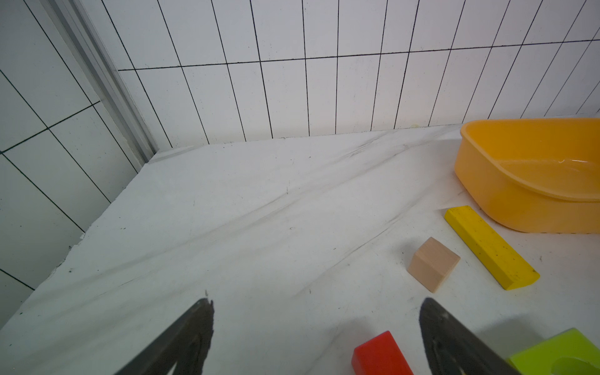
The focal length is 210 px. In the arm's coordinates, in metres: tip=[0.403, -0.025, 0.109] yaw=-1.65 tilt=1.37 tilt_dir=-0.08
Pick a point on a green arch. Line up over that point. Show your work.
Green arch: pixel (549, 352)
Going straight down, the gripper lands at: (314, 372)
Offset right in the picture ≈ 0.164 m
Offset up in the picture ≈ 0.003 m
Picture right, in the arm's axes = (cos(yaw), sin(yaw)) = (cos(-1.65), sin(-1.65)) = (-0.079, -0.997)
Picture up, in the arm's axes = (-sin(yaw), cos(yaw)) = (0.997, -0.079)
Move = offset right × picture right + offset up × picture up = 0.164 × (-0.079, -0.997) + 0.003 × (0.997, -0.079) = (-0.010, -0.164) m
Goal = tip + move = (0.403, -0.025) + (-0.010, -0.164) = (0.393, -0.189) m
Distance to move = √((-0.010)² + (-0.164)²) = 0.164 m
Lined up already (within 0.02 m)? 0.164 ≥ 0.02, so no
